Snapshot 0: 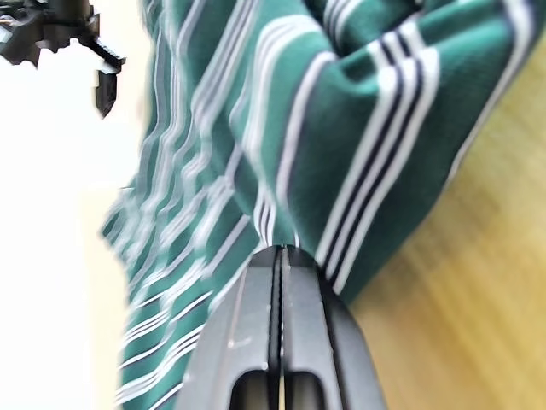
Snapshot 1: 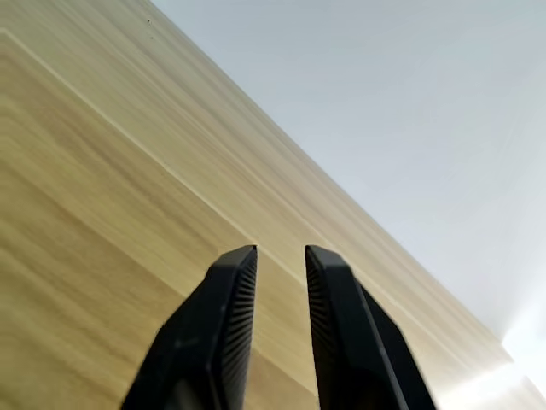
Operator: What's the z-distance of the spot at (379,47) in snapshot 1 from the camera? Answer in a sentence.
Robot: I'd say 45.9 centimetres.
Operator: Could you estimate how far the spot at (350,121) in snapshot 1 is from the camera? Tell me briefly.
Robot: Approximately 53.4 centimetres.
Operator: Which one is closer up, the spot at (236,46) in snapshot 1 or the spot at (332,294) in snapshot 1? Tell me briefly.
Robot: The spot at (332,294) in snapshot 1.
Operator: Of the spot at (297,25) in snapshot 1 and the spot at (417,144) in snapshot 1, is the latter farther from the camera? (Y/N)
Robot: Y
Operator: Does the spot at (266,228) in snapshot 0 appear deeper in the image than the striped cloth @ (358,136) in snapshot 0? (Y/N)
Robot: Y
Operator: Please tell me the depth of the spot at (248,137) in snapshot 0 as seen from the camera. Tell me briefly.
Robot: About 9.8 centimetres from the camera.
